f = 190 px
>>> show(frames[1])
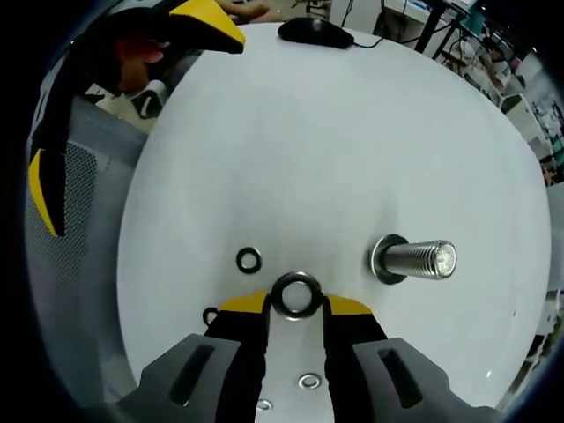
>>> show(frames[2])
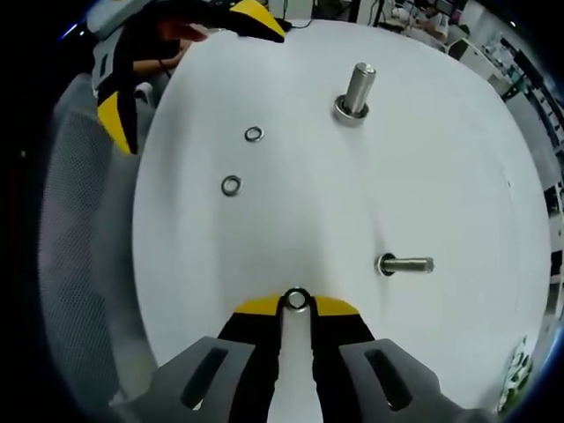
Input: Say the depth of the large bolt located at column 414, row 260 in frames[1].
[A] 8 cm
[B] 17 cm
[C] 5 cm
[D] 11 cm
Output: [A] 8 cm
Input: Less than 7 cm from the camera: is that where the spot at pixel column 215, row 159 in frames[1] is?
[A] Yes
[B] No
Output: [B] No
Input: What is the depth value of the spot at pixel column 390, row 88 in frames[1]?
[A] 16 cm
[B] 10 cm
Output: [A] 16 cm
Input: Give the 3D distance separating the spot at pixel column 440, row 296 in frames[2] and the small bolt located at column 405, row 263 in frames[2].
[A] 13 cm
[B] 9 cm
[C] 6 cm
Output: [B] 9 cm
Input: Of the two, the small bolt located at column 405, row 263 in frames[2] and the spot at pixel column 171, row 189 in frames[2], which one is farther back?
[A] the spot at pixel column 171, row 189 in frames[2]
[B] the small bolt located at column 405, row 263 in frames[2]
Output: [A] the spot at pixel column 171, row 189 in frames[2]
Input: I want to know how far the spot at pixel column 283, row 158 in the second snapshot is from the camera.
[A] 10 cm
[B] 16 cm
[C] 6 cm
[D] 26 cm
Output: [B] 16 cm
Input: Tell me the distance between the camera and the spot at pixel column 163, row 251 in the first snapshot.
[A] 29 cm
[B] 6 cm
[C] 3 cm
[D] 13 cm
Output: [D] 13 cm
